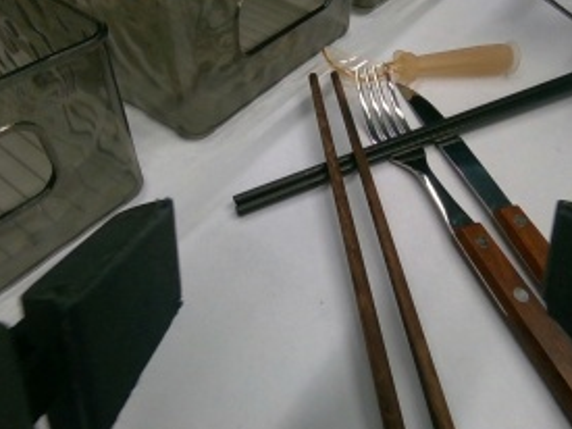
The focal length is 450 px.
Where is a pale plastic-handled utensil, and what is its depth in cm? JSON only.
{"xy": [479, 61], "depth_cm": 27.7}
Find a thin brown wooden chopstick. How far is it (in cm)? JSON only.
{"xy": [437, 405], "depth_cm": 14.5}
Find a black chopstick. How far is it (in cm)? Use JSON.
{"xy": [570, 84], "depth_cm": 27.8}
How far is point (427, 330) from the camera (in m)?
0.169
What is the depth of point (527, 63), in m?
0.304
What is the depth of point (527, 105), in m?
0.263
